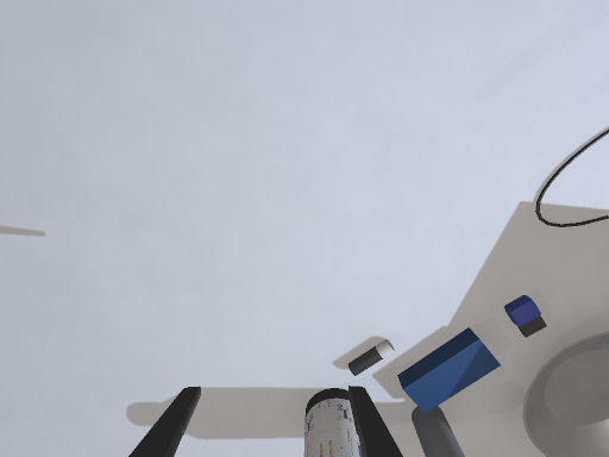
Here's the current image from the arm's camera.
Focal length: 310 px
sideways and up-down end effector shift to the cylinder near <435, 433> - right: 14.5 centimeters; down: 16.9 centimeters
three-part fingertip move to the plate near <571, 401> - right: 30.5 centimeters; down: 15.9 centimeters; forward: 17.4 centimeters
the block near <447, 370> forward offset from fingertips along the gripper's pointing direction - 16.1 centimeters
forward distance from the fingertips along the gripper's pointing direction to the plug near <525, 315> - 16.4 centimeters
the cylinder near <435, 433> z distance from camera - 30.4 centimeters
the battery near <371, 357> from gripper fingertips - 21.7 centimeters
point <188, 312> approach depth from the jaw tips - 19.1 centimeters
